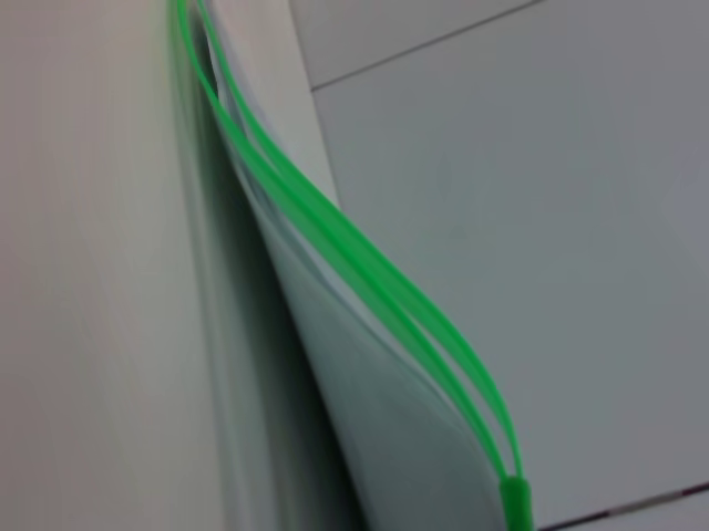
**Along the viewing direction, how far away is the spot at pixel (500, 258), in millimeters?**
About 462 millimeters

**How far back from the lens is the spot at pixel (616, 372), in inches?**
About 16.4 inches

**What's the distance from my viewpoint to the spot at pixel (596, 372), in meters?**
About 0.420 meters

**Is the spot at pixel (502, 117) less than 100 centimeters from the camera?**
Yes

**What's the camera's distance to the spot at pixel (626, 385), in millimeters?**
About 414 millimeters

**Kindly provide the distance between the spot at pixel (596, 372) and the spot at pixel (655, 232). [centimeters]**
About 10.2 centimeters

